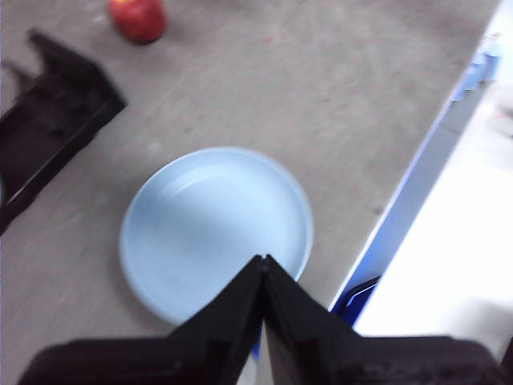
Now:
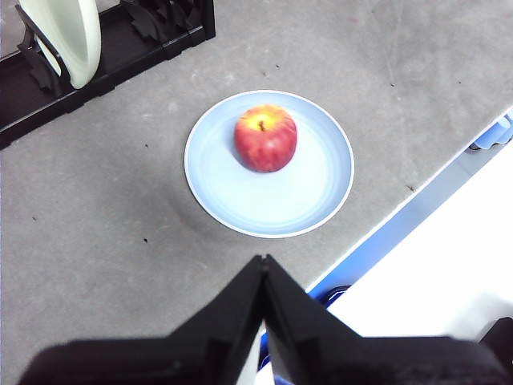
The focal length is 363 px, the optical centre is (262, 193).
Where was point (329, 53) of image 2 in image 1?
[251, 85]
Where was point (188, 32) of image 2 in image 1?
[95, 112]
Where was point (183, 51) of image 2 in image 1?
[96, 133]
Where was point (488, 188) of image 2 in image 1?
[459, 185]
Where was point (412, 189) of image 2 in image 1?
[379, 213]
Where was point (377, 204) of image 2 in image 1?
[346, 241]
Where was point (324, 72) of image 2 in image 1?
[251, 109]
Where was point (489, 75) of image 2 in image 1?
[426, 55]
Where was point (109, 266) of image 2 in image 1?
out of view
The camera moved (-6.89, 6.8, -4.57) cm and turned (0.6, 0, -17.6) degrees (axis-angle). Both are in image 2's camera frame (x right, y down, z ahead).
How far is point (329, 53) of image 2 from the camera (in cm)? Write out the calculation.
In image 1: (251, 85)
Lens distortion: small
With the camera's turn undone = (251, 85) rotated by (-0.6, 0, 17.6) degrees = (284, 91)
Shift in x = 284 - 329 = -45 px
Pixels from centre = 284 - 262 = 22 px
Depth = (focal length × move right - pixels from centre × move ahead) / shift = (363 × (-6.89) - 22 × (-4.57)) / (-45) = (-2501.07 - (-100.54)) / (-45) = -2400.53 / (-45) = 53.3 cm
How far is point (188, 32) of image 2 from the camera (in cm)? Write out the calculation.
In image 1: (95, 112)
Lens distortion: small
With the camera's turn undone = (95, 112) rotated by (-0.6, 0, 17.6) degrees = (127, 69)
Shift in x = 127 - 188 = -61 px
Pixels from centre = 127 - 262 = -135 px
Depth = (focal length × move right - pixels from centre × move ahead) / shift = (363 × (-6.89) - (-135) × (-4.57)) / (-61) = (-2501.07 - 616.95) / (-61) = -3118.02 / (-61) = 51.1 cm
